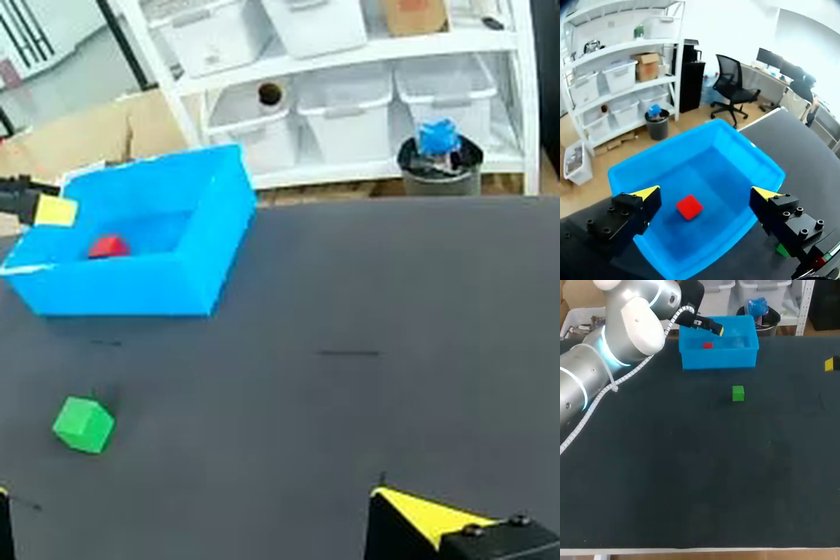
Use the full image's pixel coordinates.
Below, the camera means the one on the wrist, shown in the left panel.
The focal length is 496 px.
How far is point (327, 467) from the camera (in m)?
0.288
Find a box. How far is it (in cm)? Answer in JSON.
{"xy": [176, 276], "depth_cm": 38.9}
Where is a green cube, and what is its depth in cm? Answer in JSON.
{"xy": [85, 423], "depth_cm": 35.0}
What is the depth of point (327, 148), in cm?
148.5
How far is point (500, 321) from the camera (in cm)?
30.4
